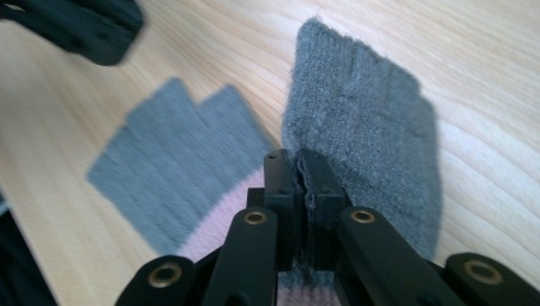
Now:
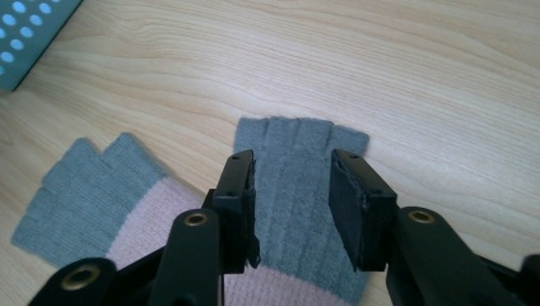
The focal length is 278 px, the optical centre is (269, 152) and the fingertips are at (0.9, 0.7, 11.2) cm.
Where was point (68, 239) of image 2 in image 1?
[147, 197]
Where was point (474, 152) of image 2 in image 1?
out of view
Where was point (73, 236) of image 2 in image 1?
[153, 196]
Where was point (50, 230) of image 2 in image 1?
[128, 179]
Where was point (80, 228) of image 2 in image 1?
[163, 190]
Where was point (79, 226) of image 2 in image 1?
[162, 187]
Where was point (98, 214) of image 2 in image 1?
[186, 181]
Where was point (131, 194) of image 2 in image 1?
[231, 169]
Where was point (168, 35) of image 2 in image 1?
out of view
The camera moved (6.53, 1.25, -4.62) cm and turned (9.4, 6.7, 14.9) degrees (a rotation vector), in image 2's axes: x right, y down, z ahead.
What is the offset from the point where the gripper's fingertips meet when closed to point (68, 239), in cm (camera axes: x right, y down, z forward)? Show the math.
Match in image 1: (147, 197)
Lens distortion: small
With the camera's turn undone = (147, 197) rotated by (-9.4, -6.7, -14.9) degrees = (123, 288)
Parallax in x = 123 - 68 = 55 px
Pixels from centre = 123 - 269 = -146 px
Depth = (focal length * move right - pixels from centre * move ahead) / parallax = (278 * 6.53 - (-146) * (-4.62)) / 55 = (1815.34 - 674.52) / 55 = 1140.82 / 55 = 20.7 cm
Right of the camera: about -15.2 cm
Down from the camera: about 6.5 cm
Offset = (right, down, depth) - fingertips = (-15.2, 6.5, 20.7) - (0.9, 0.7, 11.2) = (-16.1, 5.8, 9.5) cm
Between the fingers? no
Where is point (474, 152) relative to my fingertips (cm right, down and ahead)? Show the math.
Match in image 1: out of view, so can't triangulate
Depth: about 16.8 cm
Right of the camera = (x - centre x) * depth / focal length = (474 - 269) * 16.8 / 278 = 12.4 cm
Down from the camera = (y - centre y) * depth / focal length = (152 - 152) * 16.8 / 278 = 0.0 cm
Offset = (right, down, depth) - fingertips = (12.4, 0.0, 16.8) - (0.9, 0.7, 11.2) = (11.5, -0.7, 5.6) cm
Between the fingers? no
